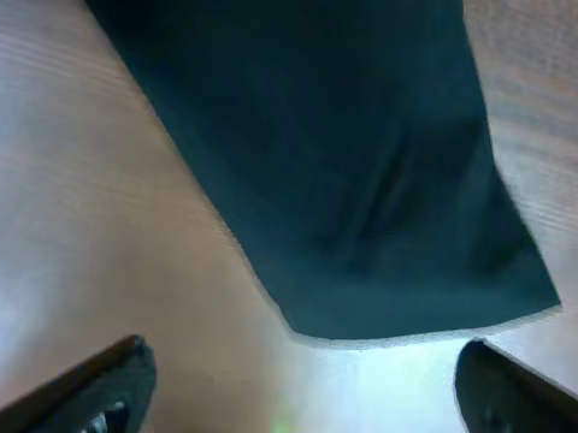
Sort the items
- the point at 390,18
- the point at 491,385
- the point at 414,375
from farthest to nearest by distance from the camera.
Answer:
1. the point at 414,375
2. the point at 390,18
3. the point at 491,385

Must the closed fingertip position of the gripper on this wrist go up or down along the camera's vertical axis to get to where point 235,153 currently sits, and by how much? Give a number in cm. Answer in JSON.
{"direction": "up", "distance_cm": 5.9}

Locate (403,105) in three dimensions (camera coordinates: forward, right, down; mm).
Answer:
(140, 42, -40)

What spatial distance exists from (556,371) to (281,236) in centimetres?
19.0

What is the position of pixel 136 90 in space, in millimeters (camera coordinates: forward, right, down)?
(144, -55, -46)

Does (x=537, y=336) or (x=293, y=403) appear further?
(x=293, y=403)

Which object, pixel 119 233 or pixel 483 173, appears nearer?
pixel 483 173

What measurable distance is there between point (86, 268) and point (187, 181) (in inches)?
2.92

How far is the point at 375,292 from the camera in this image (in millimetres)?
189

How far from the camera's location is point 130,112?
0.488 feet

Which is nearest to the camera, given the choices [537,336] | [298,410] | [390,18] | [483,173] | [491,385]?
[491,385]

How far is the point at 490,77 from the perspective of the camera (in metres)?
0.135

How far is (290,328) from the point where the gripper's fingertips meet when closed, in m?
0.119

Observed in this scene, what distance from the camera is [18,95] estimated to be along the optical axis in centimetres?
14.7

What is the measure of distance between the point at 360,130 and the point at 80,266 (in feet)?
0.480

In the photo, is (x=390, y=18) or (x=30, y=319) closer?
(x=390, y=18)

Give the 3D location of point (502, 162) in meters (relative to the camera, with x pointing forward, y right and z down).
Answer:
(0.154, 0.086, -0.022)

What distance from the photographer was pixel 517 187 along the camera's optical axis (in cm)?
15.9

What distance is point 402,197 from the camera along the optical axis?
15.9cm

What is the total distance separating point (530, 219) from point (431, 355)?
9.7cm

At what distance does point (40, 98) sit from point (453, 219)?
0.169 m

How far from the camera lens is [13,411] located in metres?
0.060

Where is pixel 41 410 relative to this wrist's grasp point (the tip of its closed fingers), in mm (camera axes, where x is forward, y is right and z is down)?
(-34, -41, -5)

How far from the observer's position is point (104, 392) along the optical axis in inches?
2.93

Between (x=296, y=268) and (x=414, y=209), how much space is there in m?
0.060

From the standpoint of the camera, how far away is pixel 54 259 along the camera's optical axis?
189 mm

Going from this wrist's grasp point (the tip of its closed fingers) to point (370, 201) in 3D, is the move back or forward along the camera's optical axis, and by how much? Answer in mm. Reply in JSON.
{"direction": "forward", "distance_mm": 67}
